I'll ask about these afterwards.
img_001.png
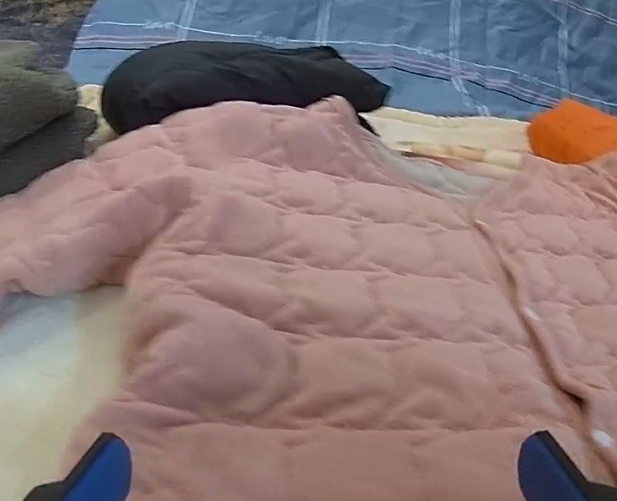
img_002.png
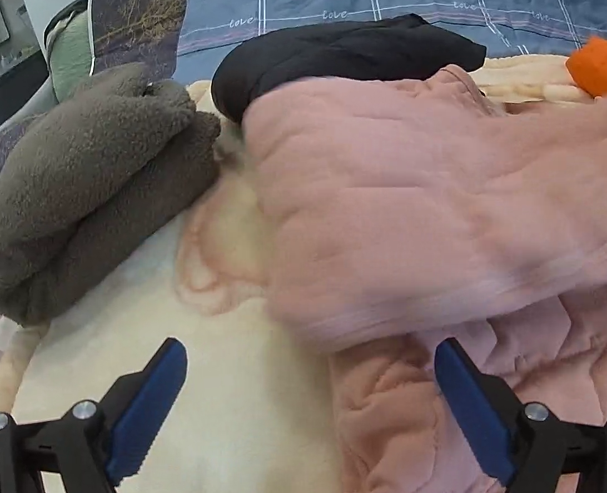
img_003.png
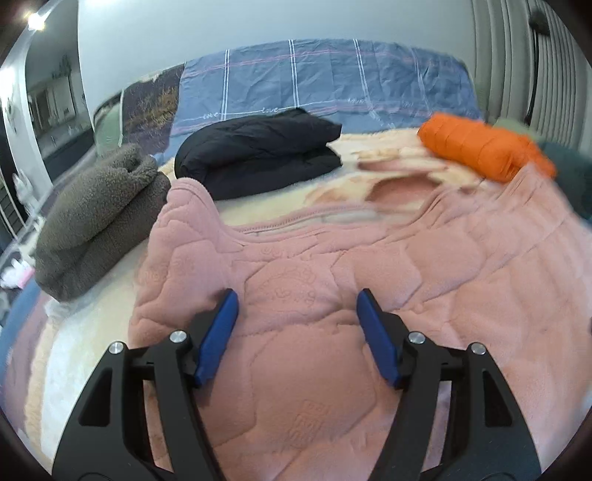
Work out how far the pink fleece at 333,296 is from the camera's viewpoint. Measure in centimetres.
11.9cm

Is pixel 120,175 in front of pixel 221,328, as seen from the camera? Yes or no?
No

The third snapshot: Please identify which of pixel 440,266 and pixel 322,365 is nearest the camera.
Pixel 322,365

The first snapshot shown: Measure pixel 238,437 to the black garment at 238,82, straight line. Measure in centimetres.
31.0cm

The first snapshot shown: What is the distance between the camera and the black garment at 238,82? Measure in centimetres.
38.8cm

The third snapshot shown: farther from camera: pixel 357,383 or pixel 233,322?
Pixel 233,322

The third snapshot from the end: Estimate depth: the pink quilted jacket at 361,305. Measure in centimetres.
24.6cm

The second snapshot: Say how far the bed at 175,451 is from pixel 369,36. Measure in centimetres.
33.1cm

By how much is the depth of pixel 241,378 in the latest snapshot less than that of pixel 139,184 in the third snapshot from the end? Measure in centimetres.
17.5cm

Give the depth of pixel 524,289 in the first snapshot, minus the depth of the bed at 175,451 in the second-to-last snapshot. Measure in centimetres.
15.0cm

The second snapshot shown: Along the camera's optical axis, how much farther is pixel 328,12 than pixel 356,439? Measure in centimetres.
66.4cm

